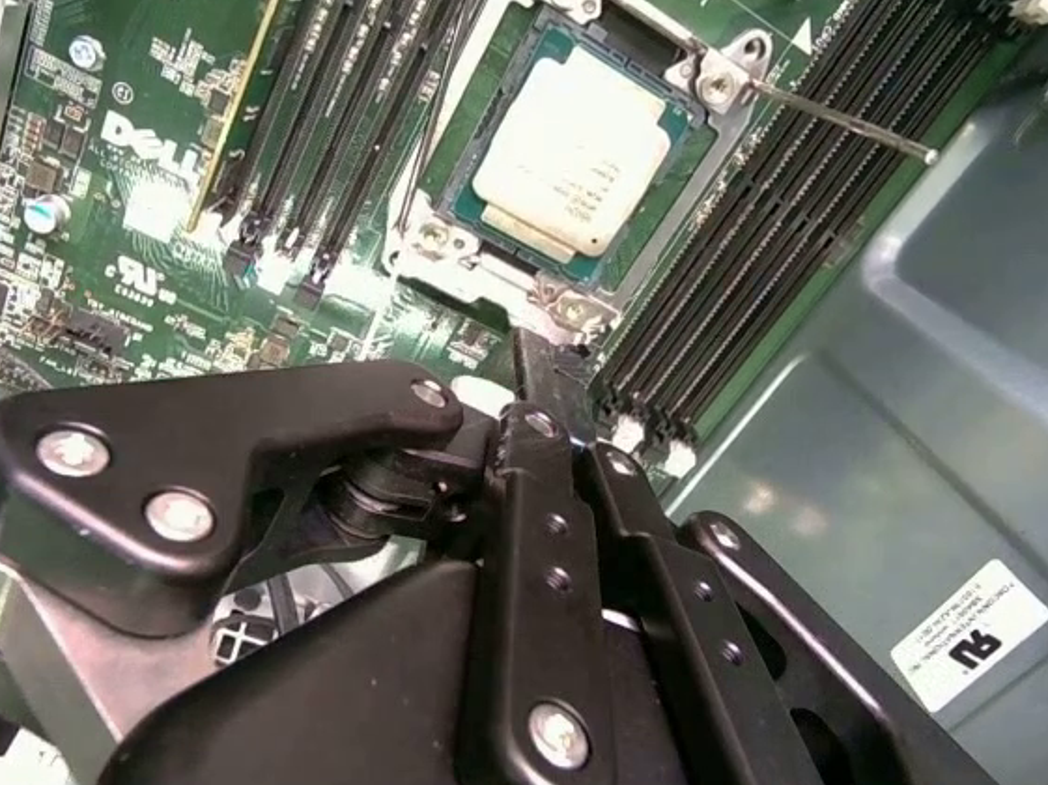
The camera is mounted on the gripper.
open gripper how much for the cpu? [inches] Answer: Close to 1.7 inches.
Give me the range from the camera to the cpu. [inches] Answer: 7.6 inches, roughly.
